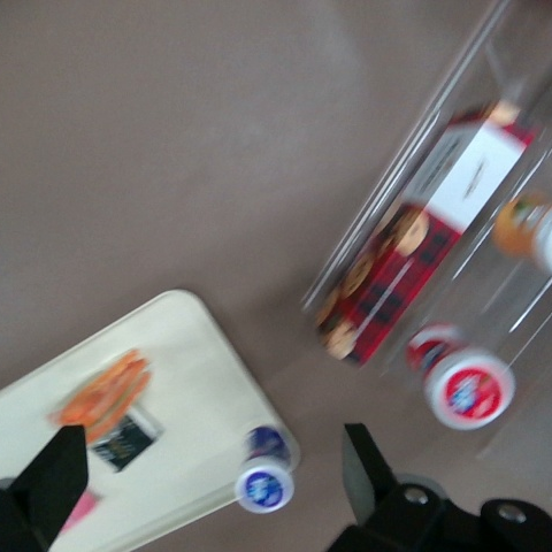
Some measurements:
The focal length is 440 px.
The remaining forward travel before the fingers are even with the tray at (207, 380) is 0.356 m.
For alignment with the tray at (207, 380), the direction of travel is left.
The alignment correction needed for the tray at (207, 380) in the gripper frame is 0.038 m left and 0.115 m down.
